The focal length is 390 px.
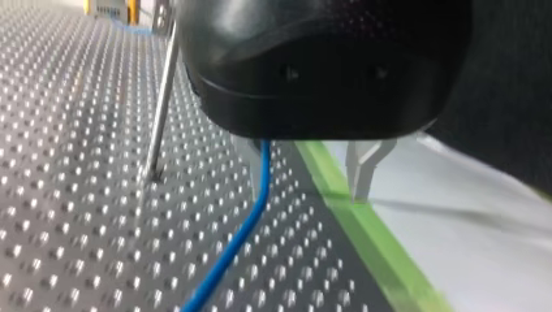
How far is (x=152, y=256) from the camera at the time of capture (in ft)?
0.770

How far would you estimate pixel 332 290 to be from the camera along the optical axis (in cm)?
26.1

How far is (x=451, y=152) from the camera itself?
691 millimetres

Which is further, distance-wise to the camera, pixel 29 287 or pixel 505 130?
pixel 505 130

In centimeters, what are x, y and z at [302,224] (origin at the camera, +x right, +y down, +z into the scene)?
(1.8, 4.5, 31.5)

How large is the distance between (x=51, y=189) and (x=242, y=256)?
0.429 ft

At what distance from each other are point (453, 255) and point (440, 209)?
0.280 feet

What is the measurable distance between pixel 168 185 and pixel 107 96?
0.504ft

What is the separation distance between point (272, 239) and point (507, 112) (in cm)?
52.3

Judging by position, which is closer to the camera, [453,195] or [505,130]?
[453,195]

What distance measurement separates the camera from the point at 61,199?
0.250m

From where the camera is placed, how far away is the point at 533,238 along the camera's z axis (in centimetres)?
44.2

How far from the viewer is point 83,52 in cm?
47.6

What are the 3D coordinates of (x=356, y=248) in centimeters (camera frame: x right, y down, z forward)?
(5.9, 6.3, 31.1)

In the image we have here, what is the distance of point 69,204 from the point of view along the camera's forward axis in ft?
0.816

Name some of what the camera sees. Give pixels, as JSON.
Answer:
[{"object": "cable", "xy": [250, 221]}]

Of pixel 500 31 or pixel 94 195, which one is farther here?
pixel 500 31

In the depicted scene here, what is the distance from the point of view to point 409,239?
0.351 meters
